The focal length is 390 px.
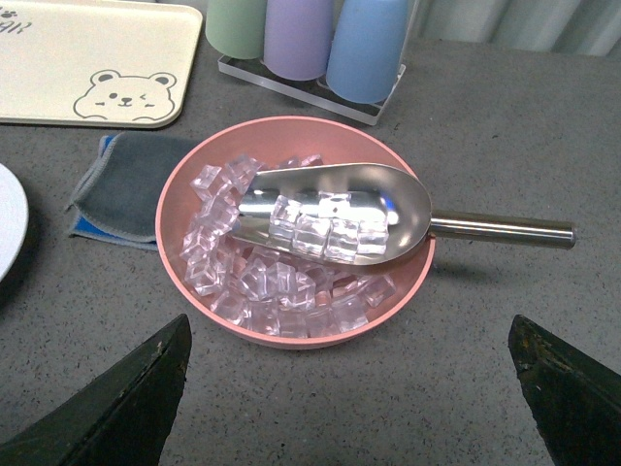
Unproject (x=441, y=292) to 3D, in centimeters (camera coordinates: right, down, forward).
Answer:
(11.9, 5.1, 35.4)

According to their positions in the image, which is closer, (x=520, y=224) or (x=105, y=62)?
(x=520, y=224)

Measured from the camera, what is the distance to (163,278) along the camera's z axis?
33.7 cm

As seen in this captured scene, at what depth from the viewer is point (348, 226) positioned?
0.284 metres

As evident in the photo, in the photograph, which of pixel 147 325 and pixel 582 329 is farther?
pixel 582 329

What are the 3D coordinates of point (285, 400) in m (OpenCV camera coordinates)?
(-0.019, 0.123, 0.290)

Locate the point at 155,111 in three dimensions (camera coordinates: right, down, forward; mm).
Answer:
(-183, -149, 452)

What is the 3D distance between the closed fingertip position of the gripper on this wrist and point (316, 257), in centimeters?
18.1

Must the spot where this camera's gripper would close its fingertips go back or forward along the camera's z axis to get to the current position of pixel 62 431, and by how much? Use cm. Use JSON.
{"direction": "back", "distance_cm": 3.9}

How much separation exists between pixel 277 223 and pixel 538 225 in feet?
0.619

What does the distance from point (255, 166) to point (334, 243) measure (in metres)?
0.092

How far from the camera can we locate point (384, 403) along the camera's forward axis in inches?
11.66

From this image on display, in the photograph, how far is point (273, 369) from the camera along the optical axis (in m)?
0.302

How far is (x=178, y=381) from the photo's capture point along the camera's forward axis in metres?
0.091

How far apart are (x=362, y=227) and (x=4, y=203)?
0.308 m

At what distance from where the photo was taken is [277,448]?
0.272 meters

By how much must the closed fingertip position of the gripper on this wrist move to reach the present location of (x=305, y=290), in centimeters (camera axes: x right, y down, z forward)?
(-1.2, 1.6, 18.0)

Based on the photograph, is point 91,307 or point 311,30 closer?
point 91,307

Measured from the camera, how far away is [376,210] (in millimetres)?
286

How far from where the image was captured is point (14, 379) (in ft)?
0.925

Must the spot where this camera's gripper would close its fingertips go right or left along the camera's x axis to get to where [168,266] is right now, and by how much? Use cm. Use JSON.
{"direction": "left", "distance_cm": 9.8}

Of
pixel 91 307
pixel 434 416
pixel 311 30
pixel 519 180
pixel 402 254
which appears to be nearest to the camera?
pixel 402 254

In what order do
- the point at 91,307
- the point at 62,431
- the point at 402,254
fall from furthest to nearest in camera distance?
the point at 91,307 → the point at 402,254 → the point at 62,431

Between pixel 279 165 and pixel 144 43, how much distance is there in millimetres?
349

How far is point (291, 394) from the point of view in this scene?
293 millimetres

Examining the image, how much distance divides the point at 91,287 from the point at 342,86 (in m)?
0.315

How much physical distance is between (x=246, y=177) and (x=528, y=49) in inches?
23.91
